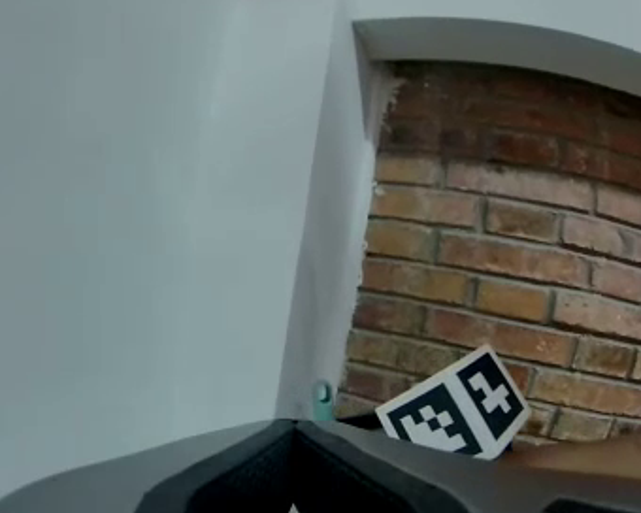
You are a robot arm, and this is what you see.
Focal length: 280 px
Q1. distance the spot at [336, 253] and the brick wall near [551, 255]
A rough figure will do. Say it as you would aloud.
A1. Thirty-two centimetres

